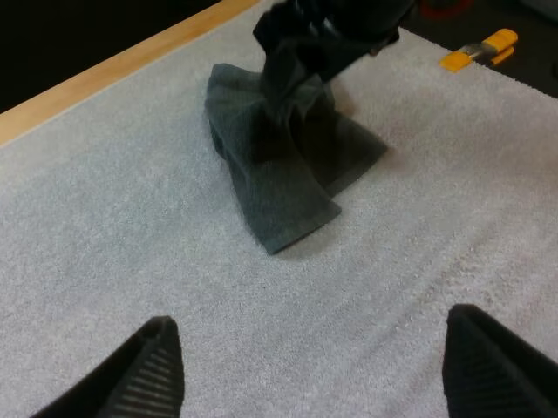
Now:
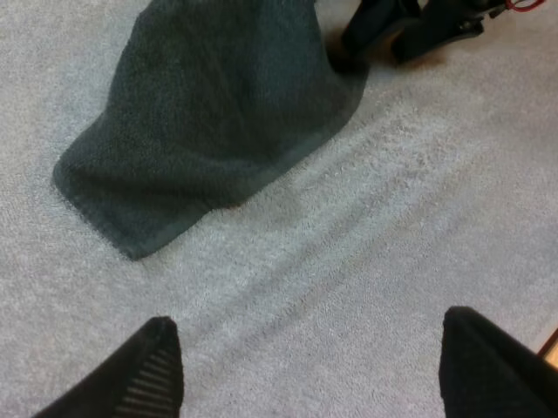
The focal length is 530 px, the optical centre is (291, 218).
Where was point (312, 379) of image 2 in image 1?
out of view
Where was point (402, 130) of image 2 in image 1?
[463, 271]
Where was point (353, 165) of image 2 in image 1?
[421, 313]
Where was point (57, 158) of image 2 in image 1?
hidden
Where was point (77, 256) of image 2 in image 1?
out of view
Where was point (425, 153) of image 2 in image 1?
[492, 291]
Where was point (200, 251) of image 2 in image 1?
out of view
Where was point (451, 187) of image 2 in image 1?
[525, 321]
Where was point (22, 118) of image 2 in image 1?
[119, 319]
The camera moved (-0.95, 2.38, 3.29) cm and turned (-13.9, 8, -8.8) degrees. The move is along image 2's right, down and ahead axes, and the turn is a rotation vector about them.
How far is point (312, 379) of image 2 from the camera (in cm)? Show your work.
Match in image 1: out of view, so can't triangulate
Estimated depth ≈ 35.2 cm
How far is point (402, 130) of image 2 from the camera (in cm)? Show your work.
Match in image 1: (463, 271)
Lens distortion: small
Corrected for the turn = (463, 271) rotated by (13.9, -8, 8.8) degrees = (384, 162)
Parallax in y = 162 - 130 = 32 px
Pixels from centre = 162 - 218 = -56 px
Depth = (focal length × move down - pixels from centre × move ahead) / parallax = (530 × 2.38 - (-56) × 3.29) / 32 = (1261.4 - (-184.24)) / 32 = 1445.64 / 32 = 45.2 cm
